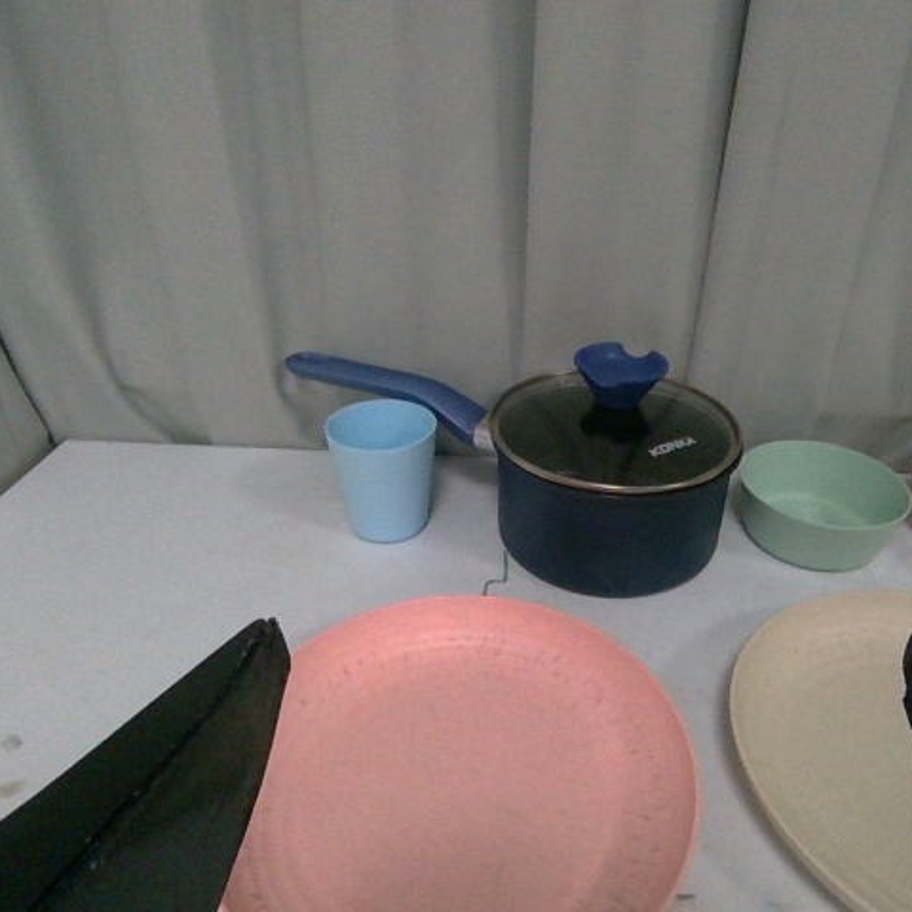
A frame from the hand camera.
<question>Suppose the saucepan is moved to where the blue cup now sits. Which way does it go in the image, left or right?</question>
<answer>left</answer>
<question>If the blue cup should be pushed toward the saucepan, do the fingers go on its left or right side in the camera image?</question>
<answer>left</answer>
